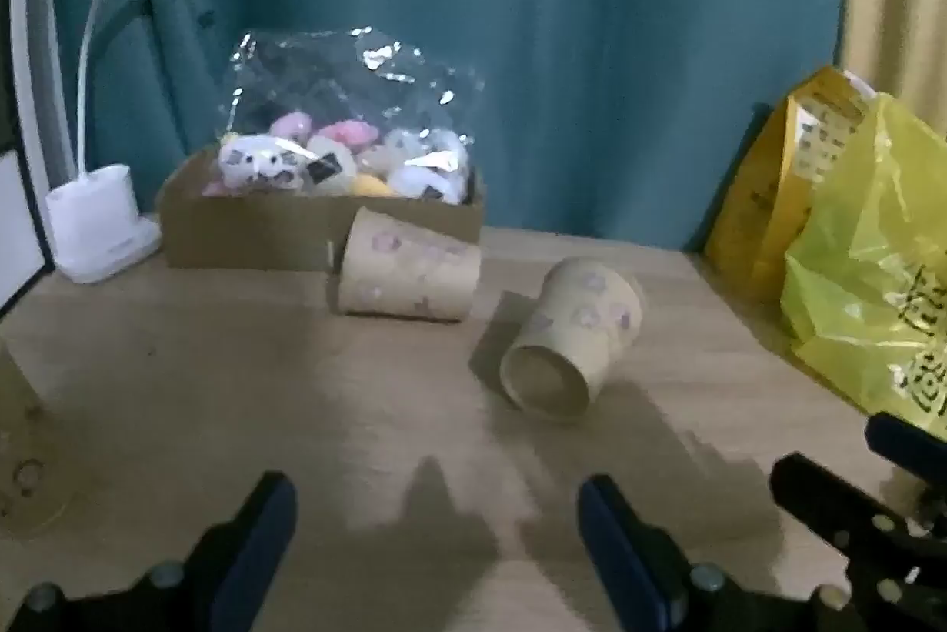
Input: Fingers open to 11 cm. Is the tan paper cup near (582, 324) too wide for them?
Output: no
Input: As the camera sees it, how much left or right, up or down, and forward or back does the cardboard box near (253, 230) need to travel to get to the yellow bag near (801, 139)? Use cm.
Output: right: 47 cm, up: 11 cm, back: 3 cm
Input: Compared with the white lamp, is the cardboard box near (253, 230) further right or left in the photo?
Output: right
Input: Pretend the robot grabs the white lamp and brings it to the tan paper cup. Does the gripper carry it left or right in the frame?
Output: right
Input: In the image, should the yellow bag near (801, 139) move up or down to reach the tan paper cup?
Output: down
